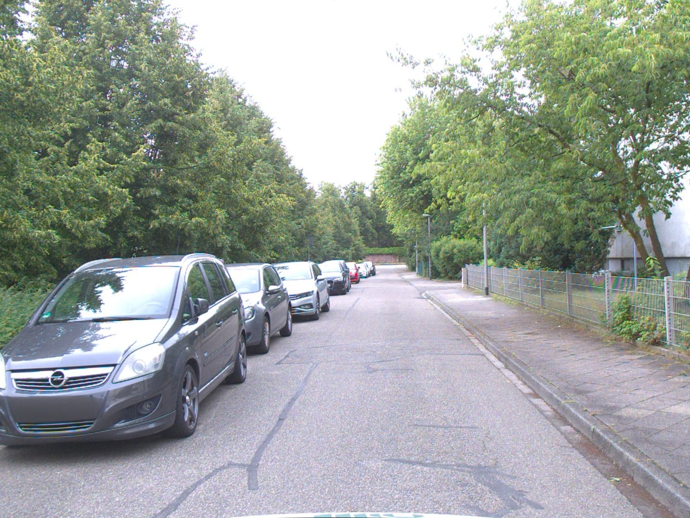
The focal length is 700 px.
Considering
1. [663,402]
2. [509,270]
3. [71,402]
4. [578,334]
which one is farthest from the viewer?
[509,270]

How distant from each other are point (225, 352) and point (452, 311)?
11947 mm

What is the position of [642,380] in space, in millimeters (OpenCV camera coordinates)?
(3270, 1275, 7718)

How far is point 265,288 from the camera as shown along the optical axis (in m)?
12.3

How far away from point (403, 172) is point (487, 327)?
40354mm

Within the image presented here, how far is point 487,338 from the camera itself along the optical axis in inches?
488

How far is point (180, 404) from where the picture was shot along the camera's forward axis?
589 cm

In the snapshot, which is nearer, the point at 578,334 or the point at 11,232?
the point at 11,232

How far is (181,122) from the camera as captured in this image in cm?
1831

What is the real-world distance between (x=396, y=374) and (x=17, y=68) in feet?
22.0

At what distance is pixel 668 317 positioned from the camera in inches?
374

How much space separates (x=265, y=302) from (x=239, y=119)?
2248 cm

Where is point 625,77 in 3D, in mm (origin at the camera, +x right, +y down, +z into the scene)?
(4465, -2755, 11183)

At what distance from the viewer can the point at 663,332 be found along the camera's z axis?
9.53 meters

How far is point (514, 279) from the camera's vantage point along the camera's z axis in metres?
20.5

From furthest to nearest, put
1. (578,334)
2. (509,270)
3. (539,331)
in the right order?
(509,270)
(539,331)
(578,334)

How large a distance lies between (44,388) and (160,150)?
13.9 meters

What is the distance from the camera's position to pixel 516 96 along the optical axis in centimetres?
1412

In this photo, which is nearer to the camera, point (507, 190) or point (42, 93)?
point (42, 93)

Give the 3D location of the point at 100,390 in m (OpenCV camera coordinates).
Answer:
(-1.90, 0.97, 5.37)

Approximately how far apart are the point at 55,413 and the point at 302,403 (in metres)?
2.62

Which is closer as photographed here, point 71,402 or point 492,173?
point 71,402

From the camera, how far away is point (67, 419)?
5.35 metres
